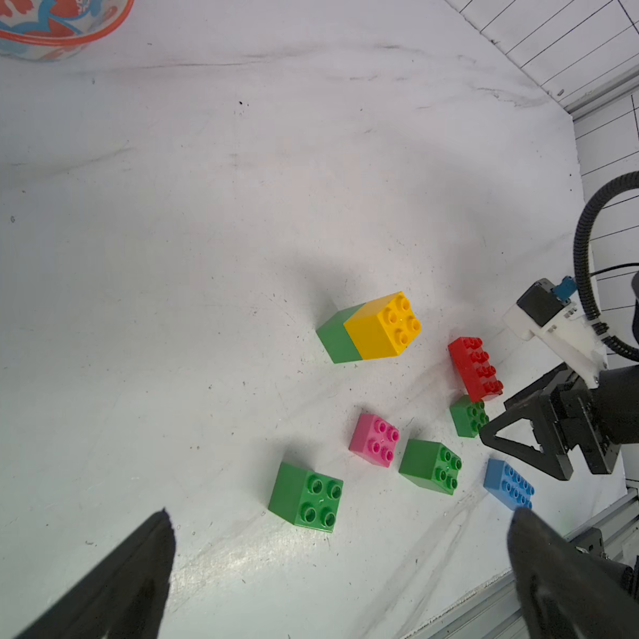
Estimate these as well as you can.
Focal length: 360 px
A box must be placed so both the pink cube at column 374, row 440 and the blue brick at column 502, row 480 are to its left in the image. Which one should it sit just beside, the blue brick at column 502, row 480 or the pink cube at column 374, row 440? -> the blue brick
Which direction, left or right from the camera's perspective, does the pink cube at column 374, row 440 travel if someone pushes it directly away from the blue brick at column 502, row 480? -> left
To group a napkin with the patterned bowl at column 30, row 30, which side of the photo, left or right, should it be placed on? -> left
